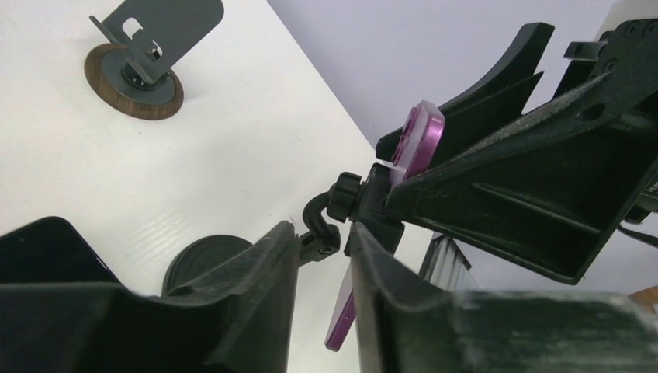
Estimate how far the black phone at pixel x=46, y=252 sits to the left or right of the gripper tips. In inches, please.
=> For the black phone at pixel x=46, y=252: 7.7 inches left.
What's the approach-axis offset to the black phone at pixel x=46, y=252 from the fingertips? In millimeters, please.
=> It's 29 millimeters.
